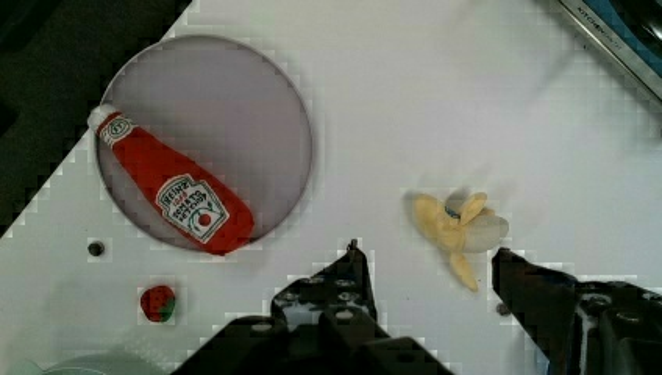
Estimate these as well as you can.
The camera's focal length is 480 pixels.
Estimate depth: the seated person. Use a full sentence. The camera can't see the seated person from here.
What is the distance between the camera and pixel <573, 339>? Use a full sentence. The z-distance from the camera to pixel <573, 339> is 0.124 meters.
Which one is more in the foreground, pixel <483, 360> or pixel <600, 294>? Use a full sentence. Of pixel <483, 360> and pixel <600, 294>, the lower depth value goes to pixel <600, 294>.
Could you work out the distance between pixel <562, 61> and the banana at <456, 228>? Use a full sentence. The distance of pixel <562, 61> from the banana at <456, 228> is about 0.240 meters.
